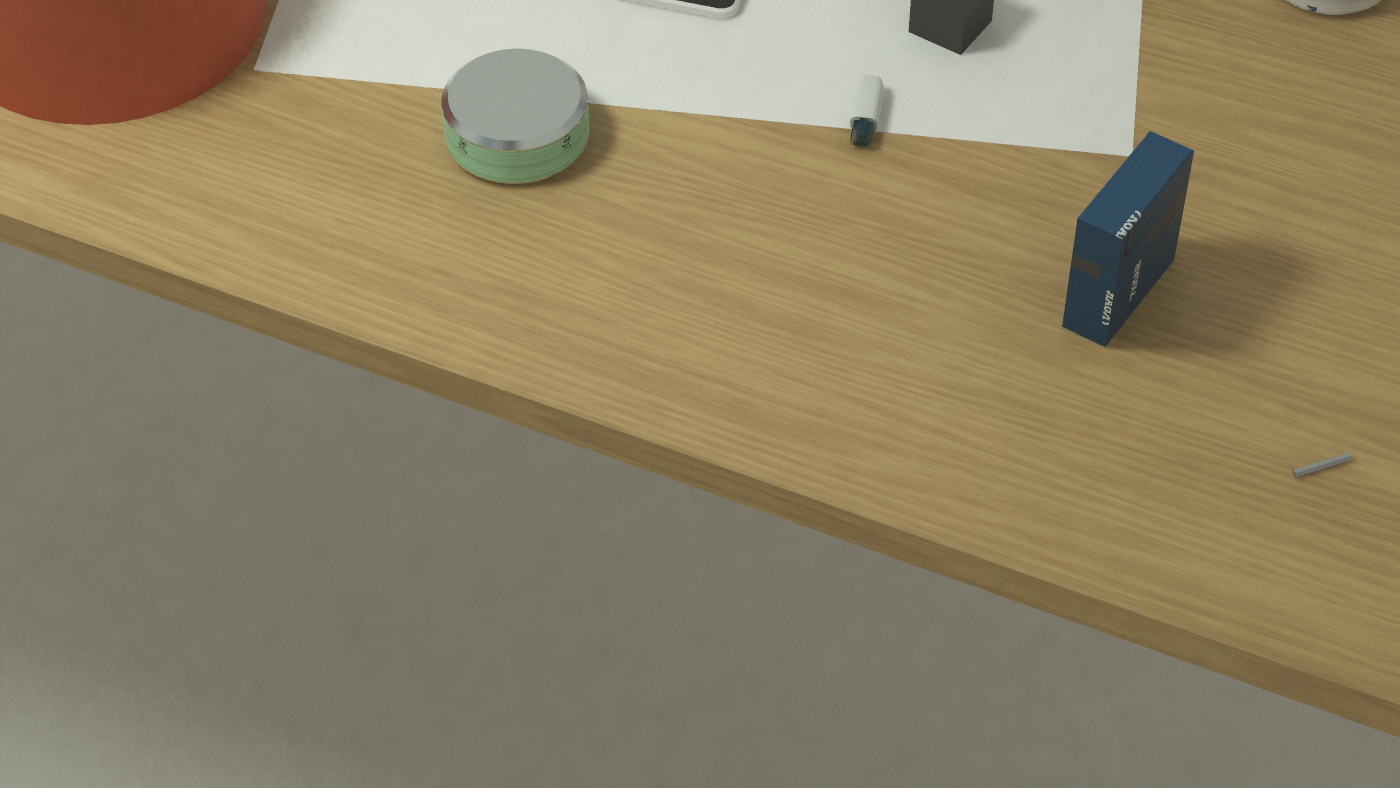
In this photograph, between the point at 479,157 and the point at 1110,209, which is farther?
the point at 479,157

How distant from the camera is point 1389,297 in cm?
156.4

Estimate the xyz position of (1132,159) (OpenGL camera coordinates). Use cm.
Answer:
(23.3, 12.7, -151.1)

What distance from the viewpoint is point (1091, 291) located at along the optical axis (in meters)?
1.52

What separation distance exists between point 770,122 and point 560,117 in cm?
13.1

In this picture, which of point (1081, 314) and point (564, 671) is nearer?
point (1081, 314)

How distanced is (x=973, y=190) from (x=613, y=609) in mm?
771

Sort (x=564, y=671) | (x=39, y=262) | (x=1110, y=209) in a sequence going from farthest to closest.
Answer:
1. (x=39, y=262)
2. (x=564, y=671)
3. (x=1110, y=209)

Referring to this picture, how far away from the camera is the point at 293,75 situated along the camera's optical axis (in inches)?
66.32

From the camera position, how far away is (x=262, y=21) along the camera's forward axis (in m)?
1.71

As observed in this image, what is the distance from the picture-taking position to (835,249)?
1.59m

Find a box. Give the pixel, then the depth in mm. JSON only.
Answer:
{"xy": [1127, 238], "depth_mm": 1482}

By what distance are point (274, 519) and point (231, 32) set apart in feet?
2.51

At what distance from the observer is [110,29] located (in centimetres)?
160.2

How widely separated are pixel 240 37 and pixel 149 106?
0.230ft

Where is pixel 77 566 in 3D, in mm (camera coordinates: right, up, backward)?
(-517, -143, -2325)

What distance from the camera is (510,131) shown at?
1.60 meters

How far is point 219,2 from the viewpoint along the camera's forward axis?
1641 millimetres
